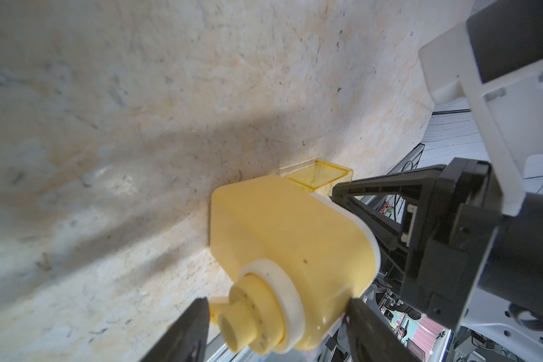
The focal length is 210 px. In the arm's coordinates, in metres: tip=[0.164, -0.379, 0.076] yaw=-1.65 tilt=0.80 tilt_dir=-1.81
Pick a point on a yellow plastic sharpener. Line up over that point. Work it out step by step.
Yellow plastic sharpener: pixel (289, 233)
Going straight down, the gripper lands at: (221, 250)
Gap right in the image ~ 0.015 m
Gap up in the image ~ 0.026 m
Image right, in the arm's axes = (cos(yaw), sin(yaw)) = (cos(-1.65), sin(-1.65)) = (-0.079, -0.997)
Image up, in the arm's axes = (-sin(yaw), cos(yaw)) = (0.997, -0.079)
Move = gap right * image right + gap up * image up = 0.015 * (-0.079, -0.997) + 0.026 * (0.997, -0.079) = (0.025, -0.017) m
New position = tip + move = (0.164, -0.379) + (0.025, -0.017) = (0.189, -0.396) m
Distance to move = sqrt(0.025**2 + (-0.017)**2) = 0.030 m
Lined up before moving (within 0.02 m)? 0.030 >= 0.02, so no
